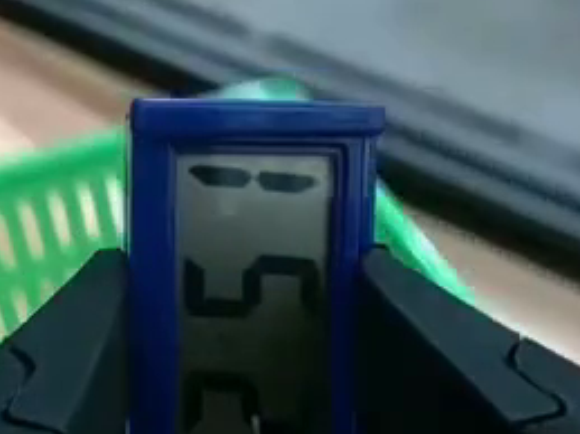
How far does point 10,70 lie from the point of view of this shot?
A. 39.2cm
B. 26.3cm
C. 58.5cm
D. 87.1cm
B. 26.3cm
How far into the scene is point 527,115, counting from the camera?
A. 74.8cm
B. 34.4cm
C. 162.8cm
C. 162.8cm
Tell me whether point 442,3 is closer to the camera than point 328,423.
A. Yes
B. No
B. No
